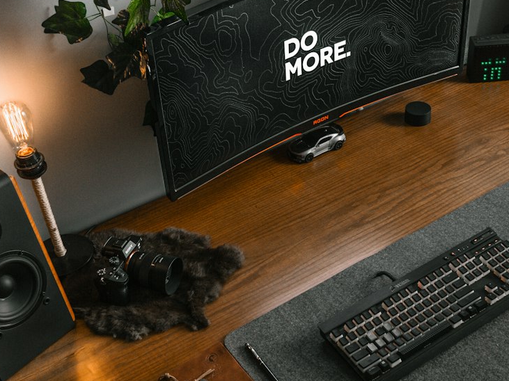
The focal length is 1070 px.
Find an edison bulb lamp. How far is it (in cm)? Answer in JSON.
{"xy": [33, 173], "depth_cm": 186.3}
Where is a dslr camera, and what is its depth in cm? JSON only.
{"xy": [134, 270], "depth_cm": 193.0}
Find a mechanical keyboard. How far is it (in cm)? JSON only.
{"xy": [432, 308], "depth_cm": 186.4}
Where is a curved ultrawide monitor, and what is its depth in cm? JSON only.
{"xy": [307, 50], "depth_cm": 208.7}
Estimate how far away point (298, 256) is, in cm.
200.8
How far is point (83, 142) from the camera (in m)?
2.054
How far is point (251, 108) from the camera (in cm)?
205.9
